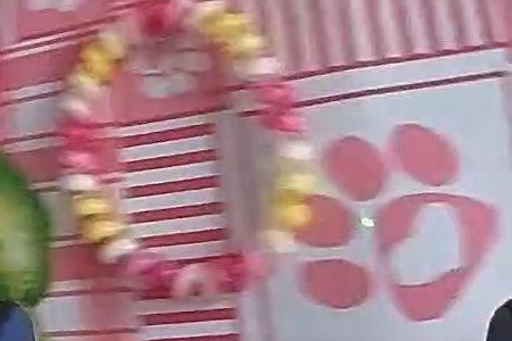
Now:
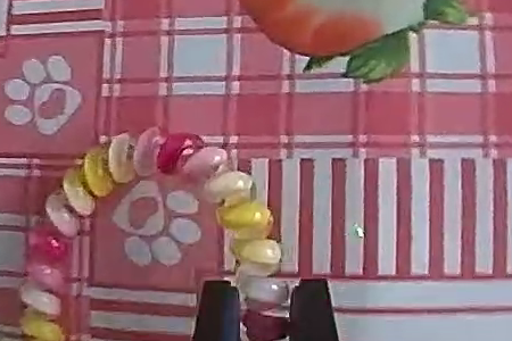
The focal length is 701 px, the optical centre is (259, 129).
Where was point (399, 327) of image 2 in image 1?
[386, 104]
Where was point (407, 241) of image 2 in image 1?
[379, 32]
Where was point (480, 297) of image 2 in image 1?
[450, 69]
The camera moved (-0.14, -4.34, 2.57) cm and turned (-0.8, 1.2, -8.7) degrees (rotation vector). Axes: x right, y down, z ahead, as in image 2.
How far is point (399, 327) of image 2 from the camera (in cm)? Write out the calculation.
Same point in image 1: (386, 104)
Lens distortion: too large to triangulate
Estimated depth: about 13.5 cm
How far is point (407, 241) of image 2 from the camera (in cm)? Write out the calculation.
Same point in image 1: (379, 32)
Lens distortion: small
With the camera's turn undone = (379, 32) rotated by (0.8, -1.2, 8.7) degrees = (378, 41)
Disparity in y = 41 - 241 = -200 px
Pixels from centre = 41 - 129 = -88 px
Depth = (focal length * move down - pixels from centre * move ahead) / disparity = (701 * (-4.34) - (-88) * 2.57) / (-200) = (-3042.34 - (-226.16)) / (-200) = -2816.18 / (-200) = 14.1 cm
